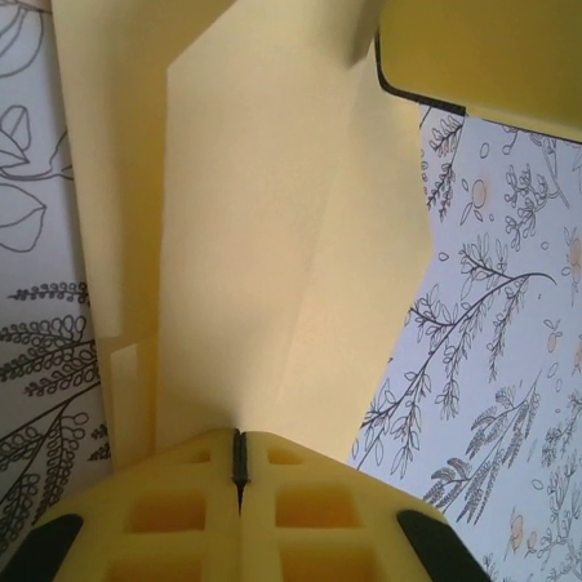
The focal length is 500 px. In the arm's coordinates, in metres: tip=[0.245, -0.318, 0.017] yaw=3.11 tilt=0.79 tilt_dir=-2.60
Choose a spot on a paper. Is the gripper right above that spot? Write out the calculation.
Paper: at (250, 221)
Going straight down, the gripper lands at: (226, 451)
Gap right in the image: about 0.004 m
Gap up in the image: about 0.044 m
Image right, in the arm's axes = (cos(yaw), sin(yaw)) = (cos(3.11), sin(3.11)) = (-1.000, 0.032)
Image up, in the arm's axes = (-sin(yaw), cos(yaw)) = (-0.032, -1.000)
Move = gap right * image right + gap up * image up = 0.004 * (-1.000, 0.032) + 0.044 * (-0.032, -1.000) = (-0.005, -0.044) m
New position = tip + move = (0.245, -0.318) + (-0.005, -0.044) = (0.240, -0.362) m
Length of the move = sqrt((-0.005)^2 + (-0.044)^2) = 0.044 m
Lined up (within 0.02 m)? 0.044 >= 0.02, so no
